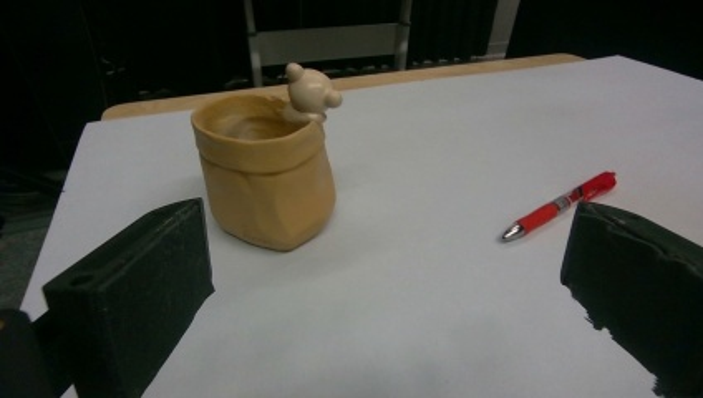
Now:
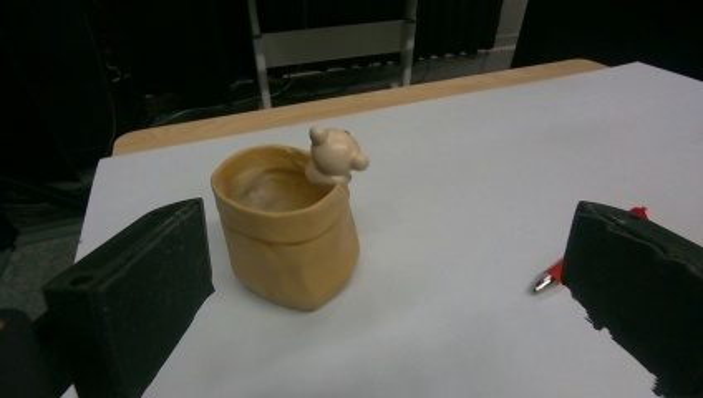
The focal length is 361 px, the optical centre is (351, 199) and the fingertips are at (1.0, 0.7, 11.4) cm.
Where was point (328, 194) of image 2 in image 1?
[303, 127]
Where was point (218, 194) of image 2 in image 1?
[196, 128]
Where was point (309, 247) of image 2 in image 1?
[283, 179]
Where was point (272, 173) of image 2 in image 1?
[253, 122]
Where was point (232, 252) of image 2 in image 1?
[210, 190]
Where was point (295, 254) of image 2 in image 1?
[270, 185]
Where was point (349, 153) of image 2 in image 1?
[323, 90]
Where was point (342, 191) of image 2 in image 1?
[317, 129]
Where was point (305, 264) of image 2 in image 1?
[280, 197]
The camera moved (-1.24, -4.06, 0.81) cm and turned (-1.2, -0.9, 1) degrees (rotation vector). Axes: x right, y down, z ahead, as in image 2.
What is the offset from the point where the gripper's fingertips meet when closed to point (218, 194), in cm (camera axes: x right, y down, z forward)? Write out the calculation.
Match in image 1: (196, 128)
Lens distortion: small
Without the rotation = (196, 128) rotated by (1.2, 0.9, -1) degrees = (201, 123)
Parallax in y = 123 - 194 = -71 px
Pixels from centre = 123 - 199 = -76 px
Depth = (focal length · move down - pixels from centre · move ahead) / parallax = (361 · (-4.06) - (-76) · 0.81) / (-71) = (-1465.66 - (-61.56)) / (-71) = -1404.1 / (-71) = 19.8 cm
Right of the camera = (x - centre x) · depth / focal length = (218 - 351) · 19.8 / 361 = -7.3 cm
Down from the camera = (y - centre y) · depth / focal length = (194 - 199) · 19.8 / 361 = -0.3 cm
From the fingertips = (right, down, depth) - fingertips = (-7.3, -0.3, 19.8) - (1.0, 0.7, 11.4) = (-8.3, -1.0, 8.4) cm
Between the fingers? no
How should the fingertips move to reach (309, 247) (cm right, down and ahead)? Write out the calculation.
Match in image 1: (283, 179)
Lens distortion: small
Without the rotation = (283, 179) rotated by (1.2, 0.9, -1) degrees = (288, 173)
Parallax in y = 173 - 247 = -74 px
Pixels from centre = 173 - 199 = -26 px
Depth = (focal length · move down - pixels from centre · move ahead) / parallax = (361 · (-4.06) - (-26) · 0.81) / (-74) = (-1465.66 - (-21.06)) / (-74) = -1444.6 / (-74) = 19.5 cm
Right of the camera = (x - centre x) · depth / focal length = (309 - 351) · 19.5 / 361 = -2.3 cm
Down from the camera = (y - centre y) · depth / focal length = (247 - 199) · 19.5 / 361 = 2.6 cm
From the fingertips = (right, down, depth) - fingertips = (-2.3, 2.6, 19.5) - (1.0, 0.7, 11.4) = (-3.3, 1.9, 8.1) cm
Between the fingers? no
